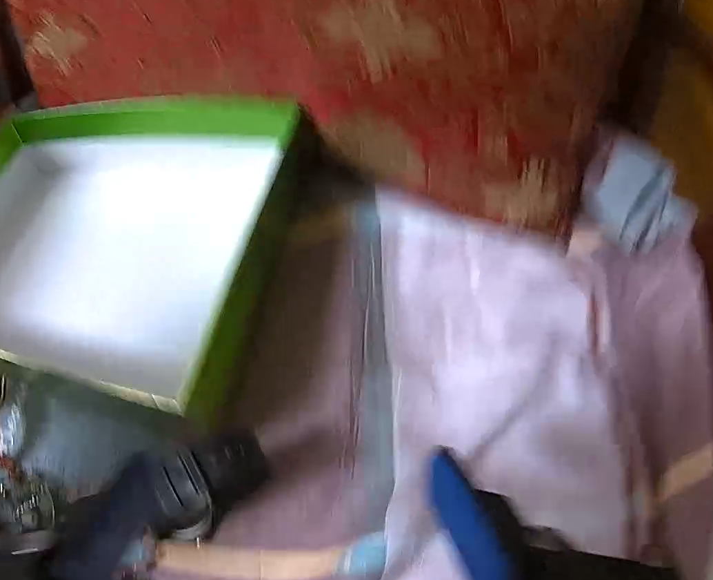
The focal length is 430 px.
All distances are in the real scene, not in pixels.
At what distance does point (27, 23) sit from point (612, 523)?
0.484 meters

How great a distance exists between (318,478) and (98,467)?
4.76 inches

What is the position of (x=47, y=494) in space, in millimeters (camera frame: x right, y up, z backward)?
(-169, -110, -167)

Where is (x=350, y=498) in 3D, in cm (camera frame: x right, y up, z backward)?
(-0.1, -9.9, -18.6)

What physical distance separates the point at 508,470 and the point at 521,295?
114 millimetres

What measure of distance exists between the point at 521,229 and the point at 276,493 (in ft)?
0.754

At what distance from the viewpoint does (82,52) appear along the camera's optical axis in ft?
0.696

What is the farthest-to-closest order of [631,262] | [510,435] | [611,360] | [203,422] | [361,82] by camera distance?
[631,262]
[611,360]
[361,82]
[510,435]
[203,422]

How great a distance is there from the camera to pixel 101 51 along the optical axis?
0.697 feet

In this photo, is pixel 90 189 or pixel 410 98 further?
pixel 90 189

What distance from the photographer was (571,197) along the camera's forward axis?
27.8cm

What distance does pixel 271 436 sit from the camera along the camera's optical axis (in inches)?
7.95

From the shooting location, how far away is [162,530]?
168mm

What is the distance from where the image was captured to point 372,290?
250 millimetres

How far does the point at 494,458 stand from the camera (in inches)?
7.42

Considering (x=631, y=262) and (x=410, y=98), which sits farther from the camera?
(x=631, y=262)

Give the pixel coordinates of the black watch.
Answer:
[222,465]

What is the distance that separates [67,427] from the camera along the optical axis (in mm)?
192
